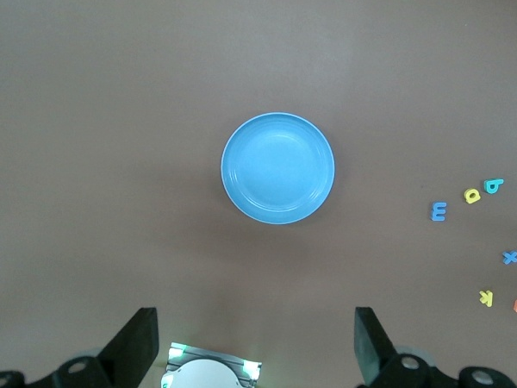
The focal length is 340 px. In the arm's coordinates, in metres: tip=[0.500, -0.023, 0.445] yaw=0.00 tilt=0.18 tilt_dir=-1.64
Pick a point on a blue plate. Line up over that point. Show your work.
Blue plate: pixel (278, 165)
Going straight down, the gripper lands at: (275, 157)
Gap right in the picture ≈ 0.006 m
Gap up in the picture ≈ -0.015 m
Picture right, in the arm's axes = (cos(yaw), sin(yaw)) = (cos(0.00), sin(0.00)) = (1.000, 0.000)
Picture up, in the arm's axes = (-sin(yaw), cos(yaw)) = (0.000, 1.000)
Move = gap right * picture right + gap up * picture up = 0.006 * (1.000, 0.000) + (-0.015) * (0.000, 1.000) = (0.006, -0.015) m
New position = tip + move = (0.500, -0.023) + (0.006, -0.015) = (0.506, -0.038) m
Length of the move = sqrt(0.006^2 + (-0.015)^2) = 0.016 m
Lined up already (within 0.02 m)? 0.016 < 0.02, so yes
